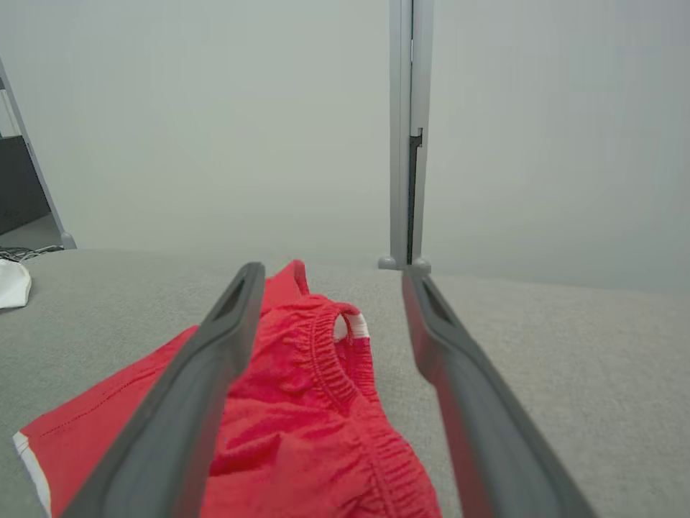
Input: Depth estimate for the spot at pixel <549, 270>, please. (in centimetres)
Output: 66.0 centimetres
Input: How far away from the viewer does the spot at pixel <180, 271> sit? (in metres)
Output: 0.467 metres
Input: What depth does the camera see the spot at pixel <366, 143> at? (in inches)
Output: 26.1 inches
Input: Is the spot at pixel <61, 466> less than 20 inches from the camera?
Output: yes
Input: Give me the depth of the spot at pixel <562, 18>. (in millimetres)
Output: 507 millimetres
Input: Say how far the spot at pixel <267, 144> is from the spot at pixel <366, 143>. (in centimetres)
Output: 20.7 centimetres
